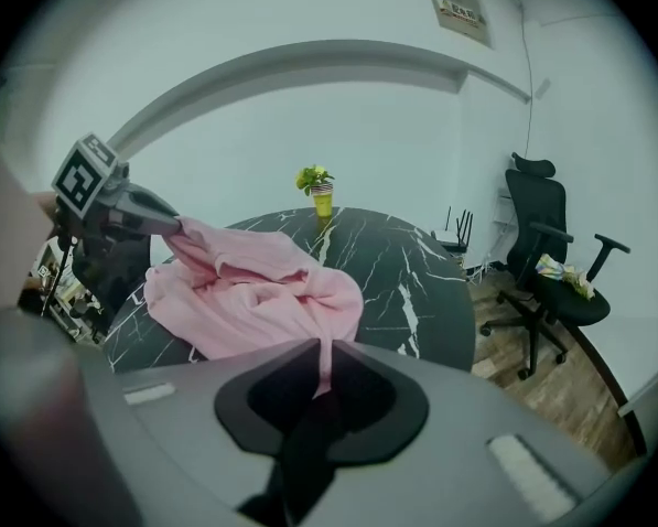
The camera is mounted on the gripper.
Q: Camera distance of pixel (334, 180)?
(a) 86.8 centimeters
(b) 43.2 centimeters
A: a
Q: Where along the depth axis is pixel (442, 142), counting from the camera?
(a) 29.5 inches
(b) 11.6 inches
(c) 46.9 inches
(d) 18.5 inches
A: a
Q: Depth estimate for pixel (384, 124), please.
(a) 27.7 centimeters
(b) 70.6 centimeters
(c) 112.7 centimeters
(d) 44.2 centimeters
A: b
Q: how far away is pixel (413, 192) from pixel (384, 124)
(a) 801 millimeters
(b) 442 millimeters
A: b
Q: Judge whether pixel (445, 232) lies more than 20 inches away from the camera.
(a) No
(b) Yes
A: b
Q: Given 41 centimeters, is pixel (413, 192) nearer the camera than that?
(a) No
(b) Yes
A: a
